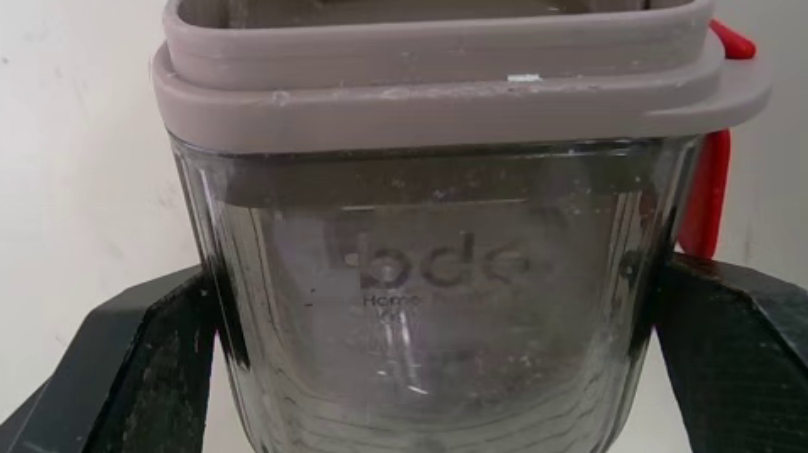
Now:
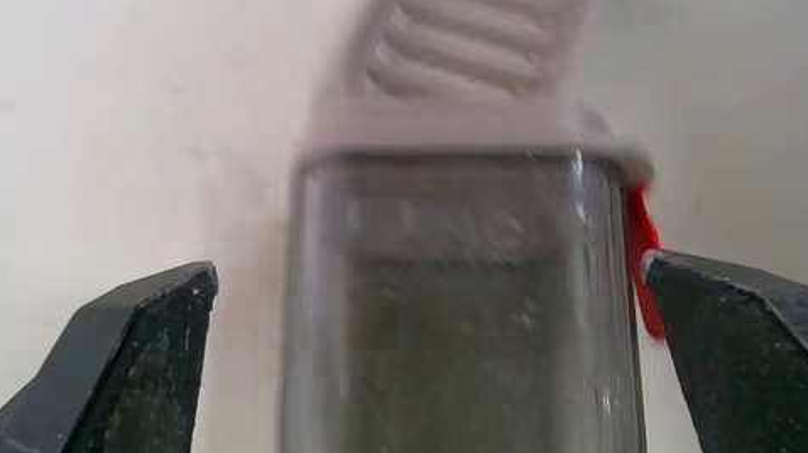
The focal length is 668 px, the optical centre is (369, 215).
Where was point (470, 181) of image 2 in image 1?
[433, 391]
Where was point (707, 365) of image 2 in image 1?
on the gripper
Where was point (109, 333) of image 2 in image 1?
on the gripper
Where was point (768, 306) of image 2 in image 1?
on the gripper
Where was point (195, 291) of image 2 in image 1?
on the gripper
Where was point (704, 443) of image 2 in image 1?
on the gripper
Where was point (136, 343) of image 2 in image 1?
on the gripper
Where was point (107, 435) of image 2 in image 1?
on the gripper
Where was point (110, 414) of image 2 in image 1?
on the gripper
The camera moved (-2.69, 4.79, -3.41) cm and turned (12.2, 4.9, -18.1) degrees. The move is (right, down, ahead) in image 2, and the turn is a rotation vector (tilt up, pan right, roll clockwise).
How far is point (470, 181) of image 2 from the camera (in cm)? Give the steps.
Match in image 1: (433, 391)
Lens distortion: small
Without the rotation = (433, 391) rotated by (-12.2, -4.9, 18.1) degrees = (293, 555)
Disparity in y = 555 − 181 = 374 px
Pixels from centre = 555 − 215 = 340 px
Depth = (focal length × move down − pixels from centre × move ahead) ÷ disparity = (668 × 4.79 − 340 × (-3.41)) ÷ 374 = (3199.72 − (-1159.4)) ÷ 374 = 4359.12 ÷ 374 = 11.7 cm
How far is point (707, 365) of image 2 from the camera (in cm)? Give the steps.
Match in image 1: it moves with the camera, so can't triangulate
Depth by eye ≈ 8.4 cm
